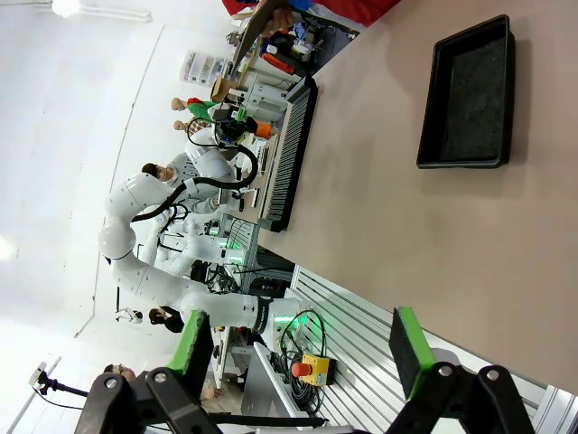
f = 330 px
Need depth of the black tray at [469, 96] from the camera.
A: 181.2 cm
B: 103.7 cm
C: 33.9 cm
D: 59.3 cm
C
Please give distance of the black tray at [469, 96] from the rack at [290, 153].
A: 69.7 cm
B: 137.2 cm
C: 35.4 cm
A
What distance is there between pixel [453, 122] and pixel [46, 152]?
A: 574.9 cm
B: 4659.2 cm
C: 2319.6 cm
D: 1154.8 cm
A
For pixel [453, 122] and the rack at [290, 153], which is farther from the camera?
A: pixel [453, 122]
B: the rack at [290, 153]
B
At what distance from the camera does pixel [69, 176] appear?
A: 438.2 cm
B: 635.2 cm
A
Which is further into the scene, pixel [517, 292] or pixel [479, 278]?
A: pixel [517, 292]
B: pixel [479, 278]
B
